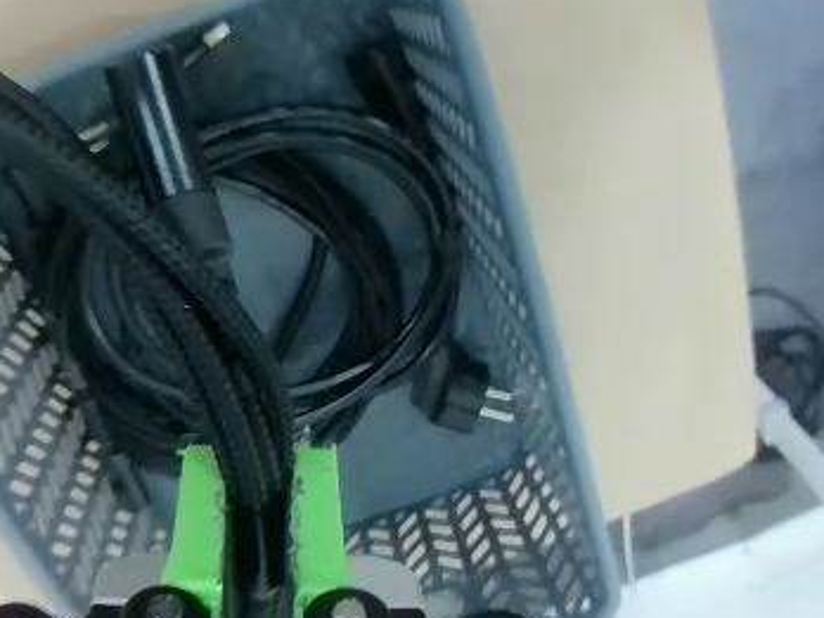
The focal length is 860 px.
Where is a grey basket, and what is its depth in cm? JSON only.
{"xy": [488, 515], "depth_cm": 44.2}
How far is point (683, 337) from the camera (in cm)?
45.7
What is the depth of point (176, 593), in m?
0.099
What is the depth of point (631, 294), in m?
0.442
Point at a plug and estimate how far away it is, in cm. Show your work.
Location: (455, 396)
Edge pixels: (437, 424), (489, 372)
Size in pixels = sqrt((489 - 437)^2 + (424 - 372)^2) = 74 px
True size: about 3.5 cm
Distance from the camera = focal length * true size / size in pixels = 860 * 3.5 / 74 = 40.7 cm
